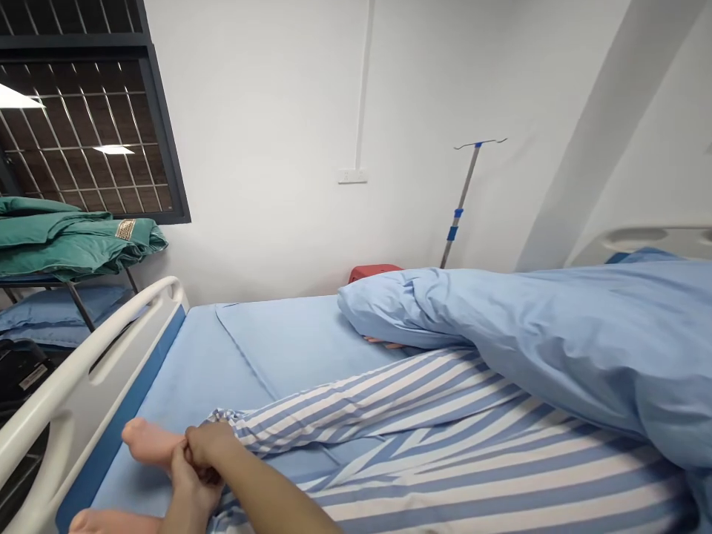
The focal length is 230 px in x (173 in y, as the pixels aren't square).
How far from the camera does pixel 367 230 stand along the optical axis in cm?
176.6

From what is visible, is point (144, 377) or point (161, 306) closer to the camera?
point (144, 377)

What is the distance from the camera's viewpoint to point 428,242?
5.828 ft

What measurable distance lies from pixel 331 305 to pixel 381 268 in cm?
62.0

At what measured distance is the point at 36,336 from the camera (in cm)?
69.8

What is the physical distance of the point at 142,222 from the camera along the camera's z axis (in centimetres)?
86.3

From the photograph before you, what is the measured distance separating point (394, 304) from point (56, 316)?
1.542m

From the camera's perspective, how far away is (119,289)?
3.277 feet

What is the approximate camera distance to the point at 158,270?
3.756 ft

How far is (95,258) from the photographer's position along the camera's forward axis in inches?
22.69

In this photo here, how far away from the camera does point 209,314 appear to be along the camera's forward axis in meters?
0.839

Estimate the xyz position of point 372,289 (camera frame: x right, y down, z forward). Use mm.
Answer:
(44, 94, 796)

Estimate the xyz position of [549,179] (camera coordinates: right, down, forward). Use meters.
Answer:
(0.825, -0.538, 1.506)

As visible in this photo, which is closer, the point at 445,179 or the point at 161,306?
the point at 161,306

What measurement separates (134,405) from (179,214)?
1.199 m

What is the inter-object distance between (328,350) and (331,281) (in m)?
0.999

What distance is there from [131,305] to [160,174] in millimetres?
1811

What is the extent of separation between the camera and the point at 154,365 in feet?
1.624

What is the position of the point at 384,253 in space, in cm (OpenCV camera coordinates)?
(17.8, -12.9, 183.7)

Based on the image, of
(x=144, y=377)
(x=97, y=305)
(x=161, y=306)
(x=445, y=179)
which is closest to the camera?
(x=144, y=377)

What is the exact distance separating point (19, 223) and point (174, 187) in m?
0.697

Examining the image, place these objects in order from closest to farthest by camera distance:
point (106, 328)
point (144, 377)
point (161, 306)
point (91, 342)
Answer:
1. point (91, 342)
2. point (106, 328)
3. point (144, 377)
4. point (161, 306)

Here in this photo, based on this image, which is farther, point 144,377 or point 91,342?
point 144,377
